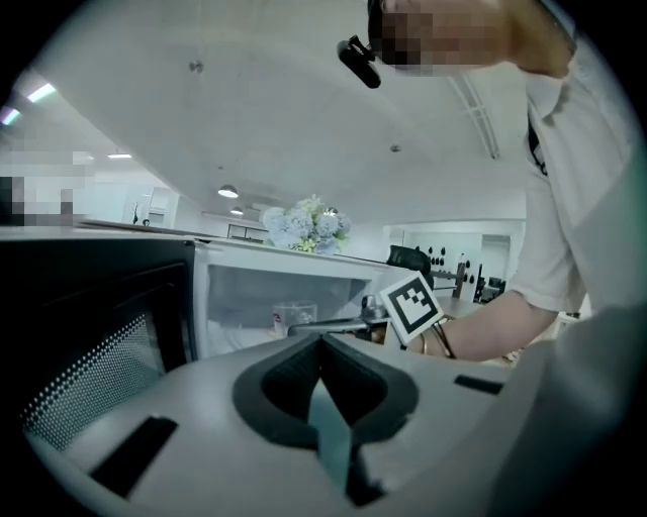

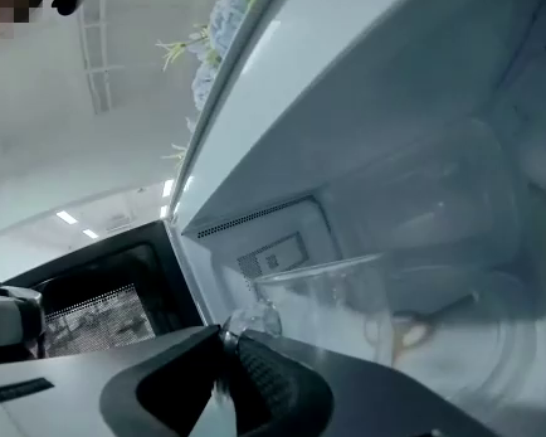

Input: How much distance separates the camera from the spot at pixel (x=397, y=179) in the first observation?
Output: 3.61 metres
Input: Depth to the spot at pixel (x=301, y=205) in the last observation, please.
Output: 0.35 metres
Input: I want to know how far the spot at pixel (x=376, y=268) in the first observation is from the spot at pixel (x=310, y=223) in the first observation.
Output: 0.16 metres
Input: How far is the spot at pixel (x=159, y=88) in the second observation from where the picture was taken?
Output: 2.15 metres
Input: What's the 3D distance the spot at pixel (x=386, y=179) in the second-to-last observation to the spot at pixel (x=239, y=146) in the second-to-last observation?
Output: 3.95 metres
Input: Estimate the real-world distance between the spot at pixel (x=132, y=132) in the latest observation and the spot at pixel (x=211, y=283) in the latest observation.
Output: 2.88 metres
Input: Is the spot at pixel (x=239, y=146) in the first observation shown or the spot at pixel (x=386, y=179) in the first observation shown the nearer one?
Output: The spot at pixel (x=239, y=146) in the first observation shown
